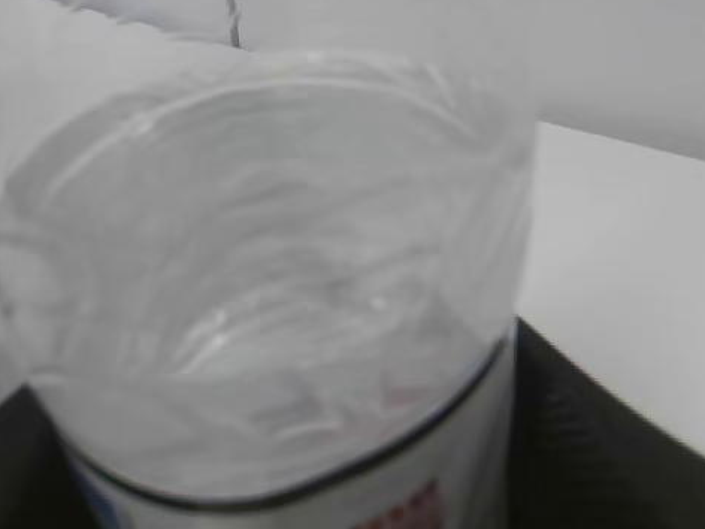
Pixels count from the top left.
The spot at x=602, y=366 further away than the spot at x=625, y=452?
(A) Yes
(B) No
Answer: A
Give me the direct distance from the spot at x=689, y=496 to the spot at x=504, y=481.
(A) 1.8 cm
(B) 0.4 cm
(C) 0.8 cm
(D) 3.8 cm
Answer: D
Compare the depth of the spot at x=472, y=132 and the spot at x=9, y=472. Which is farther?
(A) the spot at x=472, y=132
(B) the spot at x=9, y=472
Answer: A
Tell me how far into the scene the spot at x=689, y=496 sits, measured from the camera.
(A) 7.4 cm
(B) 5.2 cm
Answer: A
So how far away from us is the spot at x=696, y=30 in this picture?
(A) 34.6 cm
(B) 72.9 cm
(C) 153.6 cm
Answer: A
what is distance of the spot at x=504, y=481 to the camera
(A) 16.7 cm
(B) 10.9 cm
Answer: B
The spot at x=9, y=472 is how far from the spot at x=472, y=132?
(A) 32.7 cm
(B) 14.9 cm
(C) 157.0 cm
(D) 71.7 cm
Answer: A
